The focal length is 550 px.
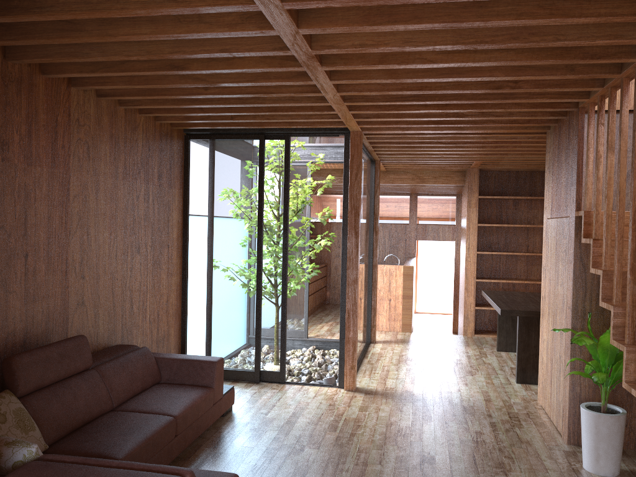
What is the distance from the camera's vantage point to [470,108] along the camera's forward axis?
3872 mm

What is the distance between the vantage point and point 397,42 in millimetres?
2573

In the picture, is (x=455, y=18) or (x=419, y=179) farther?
(x=419, y=179)

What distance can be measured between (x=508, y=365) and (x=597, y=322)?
2.37 m

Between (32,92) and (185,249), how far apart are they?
2237 millimetres

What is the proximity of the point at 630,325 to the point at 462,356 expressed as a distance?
3.60 meters

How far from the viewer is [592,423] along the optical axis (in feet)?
10.8

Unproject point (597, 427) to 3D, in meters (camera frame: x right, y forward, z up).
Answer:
(1.61, 3.27, -1.11)

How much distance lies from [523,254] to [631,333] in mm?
4719

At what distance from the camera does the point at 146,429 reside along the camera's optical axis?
3.03 metres

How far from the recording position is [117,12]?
2218mm

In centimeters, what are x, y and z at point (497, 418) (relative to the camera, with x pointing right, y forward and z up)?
(132, 426, -137)

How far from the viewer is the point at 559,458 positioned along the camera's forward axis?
139 inches

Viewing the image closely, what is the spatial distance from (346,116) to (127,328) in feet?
7.65

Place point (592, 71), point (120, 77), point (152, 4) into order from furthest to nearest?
point (120, 77)
point (592, 71)
point (152, 4)

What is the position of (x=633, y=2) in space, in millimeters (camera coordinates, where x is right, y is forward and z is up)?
(1189, 2139, 928)

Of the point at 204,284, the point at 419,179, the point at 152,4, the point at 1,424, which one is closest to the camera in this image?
the point at 152,4

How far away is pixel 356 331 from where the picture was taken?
487cm

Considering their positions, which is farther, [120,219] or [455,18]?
[120,219]

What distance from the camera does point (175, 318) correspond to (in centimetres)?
504

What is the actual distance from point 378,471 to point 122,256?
7.81 ft

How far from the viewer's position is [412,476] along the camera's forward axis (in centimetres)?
323

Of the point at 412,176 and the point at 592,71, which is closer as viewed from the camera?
the point at 592,71
